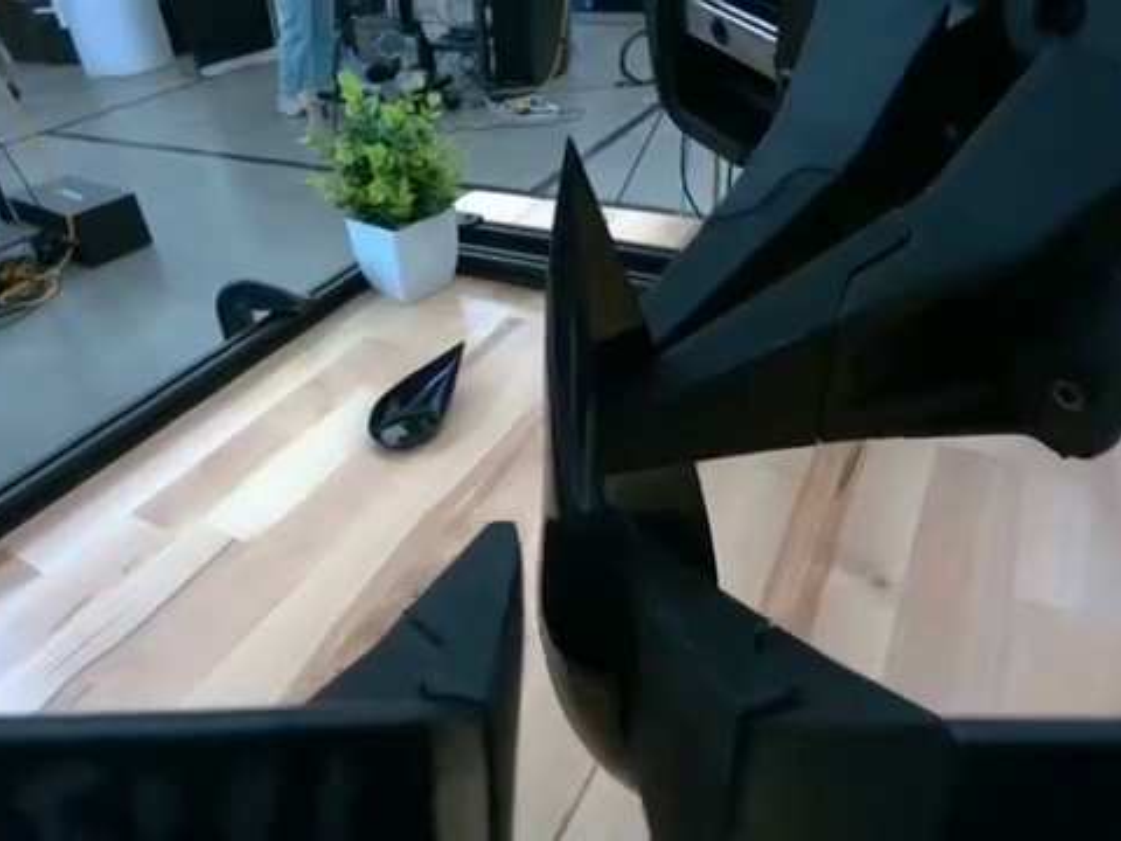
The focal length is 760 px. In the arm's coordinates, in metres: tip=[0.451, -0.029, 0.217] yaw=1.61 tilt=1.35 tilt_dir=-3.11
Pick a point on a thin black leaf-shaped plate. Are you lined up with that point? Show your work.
Thin black leaf-shaped plate: pixel (582, 351)
Going straight down, the gripper lands at: (569, 559)
Error right in the image: about 0.003 m
Error up in the image: about 0.013 m
Image right, in the arm's axes = (cos(yaw), sin(yaw)) = (cos(1.61), sin(1.61)) = (-0.039, 0.999)
Image up, in the arm's axes = (-sin(yaw), cos(yaw)) = (-0.999, -0.039)
Move = error right * image right + error up * image up = 0.003 * (-0.039, 0.999) + 0.013 * (-0.999, -0.039) = (-0.013, 0.002) m
New position = tip + move = (0.451, -0.029) + (-0.013, 0.002) = (0.438, -0.027) m
Distance to move = sqrt((-0.013)^2 + 0.002^2) = 0.013 m
Lined up (within 0.02 m)? 0.013 < 0.02, so yes
